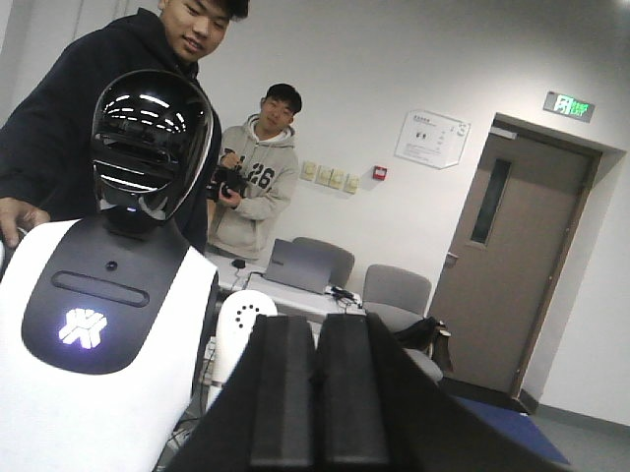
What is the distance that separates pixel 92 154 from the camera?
0.684 meters

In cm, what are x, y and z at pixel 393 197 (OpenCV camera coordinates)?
(58.5, -17.4, 354.4)

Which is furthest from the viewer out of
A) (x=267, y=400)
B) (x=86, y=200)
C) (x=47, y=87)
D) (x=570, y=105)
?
(x=570, y=105)

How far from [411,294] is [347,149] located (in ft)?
3.643

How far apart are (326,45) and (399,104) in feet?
2.154

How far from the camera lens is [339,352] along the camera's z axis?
0.101m

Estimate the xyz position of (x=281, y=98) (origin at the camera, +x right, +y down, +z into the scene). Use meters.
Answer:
(-0.156, -0.595, 2.363)

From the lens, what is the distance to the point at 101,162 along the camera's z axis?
0.680m

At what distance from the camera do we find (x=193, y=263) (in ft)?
2.523

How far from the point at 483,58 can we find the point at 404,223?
130.2cm

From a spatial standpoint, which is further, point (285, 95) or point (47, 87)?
point (285, 95)

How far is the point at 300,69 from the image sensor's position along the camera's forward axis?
3.393 metres

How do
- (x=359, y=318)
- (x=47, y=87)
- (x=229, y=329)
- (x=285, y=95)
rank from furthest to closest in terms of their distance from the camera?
(x=285, y=95), (x=47, y=87), (x=229, y=329), (x=359, y=318)

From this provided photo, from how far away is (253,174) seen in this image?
2.633m

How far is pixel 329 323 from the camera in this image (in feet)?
0.371

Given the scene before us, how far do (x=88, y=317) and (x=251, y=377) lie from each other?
25.45 inches

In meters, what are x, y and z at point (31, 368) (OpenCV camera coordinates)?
(-0.372, 0.195, 0.647)

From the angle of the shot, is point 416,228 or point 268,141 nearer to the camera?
point 268,141

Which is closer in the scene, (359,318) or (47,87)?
(359,318)

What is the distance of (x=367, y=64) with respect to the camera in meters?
3.424

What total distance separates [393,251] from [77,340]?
10.067 ft

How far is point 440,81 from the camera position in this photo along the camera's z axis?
3469 millimetres

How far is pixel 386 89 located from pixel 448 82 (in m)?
0.449
